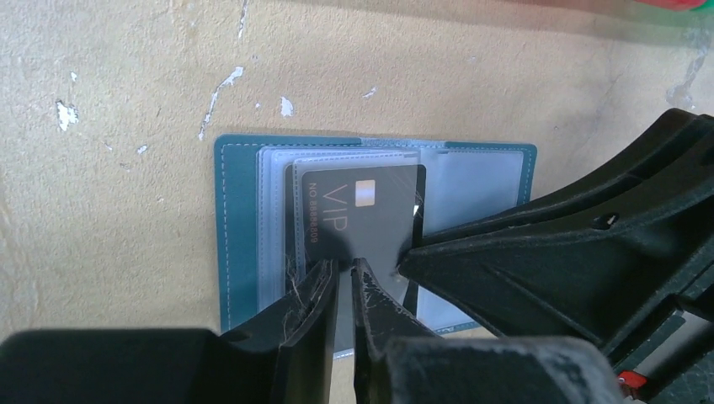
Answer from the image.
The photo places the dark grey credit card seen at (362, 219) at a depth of 15.4 centimetres.
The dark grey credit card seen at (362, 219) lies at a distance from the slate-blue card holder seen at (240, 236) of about 5.0 centimetres.
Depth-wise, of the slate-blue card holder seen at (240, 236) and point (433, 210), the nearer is the slate-blue card holder seen at (240, 236).
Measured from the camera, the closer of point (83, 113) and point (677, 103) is point (83, 113).
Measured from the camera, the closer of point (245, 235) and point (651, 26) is point (245, 235).
